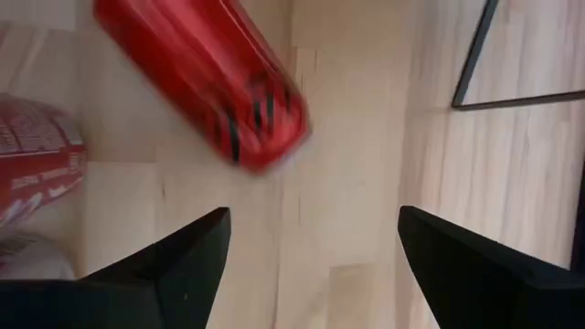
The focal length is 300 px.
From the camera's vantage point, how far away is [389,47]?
25.4 cm

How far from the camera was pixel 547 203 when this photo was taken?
0.349m

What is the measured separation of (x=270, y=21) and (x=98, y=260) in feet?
0.663

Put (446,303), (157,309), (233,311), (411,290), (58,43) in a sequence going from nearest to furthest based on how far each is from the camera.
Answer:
(157,309) < (446,303) < (58,43) < (233,311) < (411,290)

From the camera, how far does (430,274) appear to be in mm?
86

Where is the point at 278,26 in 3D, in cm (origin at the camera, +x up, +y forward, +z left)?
(10.4, 21.8, 0.9)

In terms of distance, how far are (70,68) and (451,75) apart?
306mm

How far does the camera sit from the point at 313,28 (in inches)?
8.99

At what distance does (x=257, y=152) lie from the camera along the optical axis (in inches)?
6.52

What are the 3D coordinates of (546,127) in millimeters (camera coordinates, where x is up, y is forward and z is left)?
(44, 336, -293)

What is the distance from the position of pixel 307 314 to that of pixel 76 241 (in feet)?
0.590

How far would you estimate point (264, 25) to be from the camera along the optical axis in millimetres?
215

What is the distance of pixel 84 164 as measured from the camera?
6.86 inches

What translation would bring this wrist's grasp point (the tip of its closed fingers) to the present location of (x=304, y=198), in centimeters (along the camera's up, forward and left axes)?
(-0.8, 12.9, -0.1)

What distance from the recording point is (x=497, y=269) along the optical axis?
62 mm

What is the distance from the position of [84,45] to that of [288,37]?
133mm

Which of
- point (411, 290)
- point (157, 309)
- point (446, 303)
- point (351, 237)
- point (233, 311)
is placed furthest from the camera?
point (411, 290)

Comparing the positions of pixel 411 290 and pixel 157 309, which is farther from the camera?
pixel 411 290

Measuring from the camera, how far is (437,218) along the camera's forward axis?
0.303 ft

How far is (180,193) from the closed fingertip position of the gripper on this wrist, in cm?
13.0

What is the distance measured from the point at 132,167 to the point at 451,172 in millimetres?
280

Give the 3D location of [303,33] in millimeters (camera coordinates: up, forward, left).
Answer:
(101, 226, -10)

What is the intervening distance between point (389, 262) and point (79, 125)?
10.53 inches

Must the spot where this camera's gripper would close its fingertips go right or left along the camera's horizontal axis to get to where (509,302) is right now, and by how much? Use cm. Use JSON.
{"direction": "right", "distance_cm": 3.4}

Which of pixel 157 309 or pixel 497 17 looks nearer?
pixel 157 309

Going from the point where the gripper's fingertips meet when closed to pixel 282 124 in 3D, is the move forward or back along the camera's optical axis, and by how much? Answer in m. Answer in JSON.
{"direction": "forward", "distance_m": 0.055}
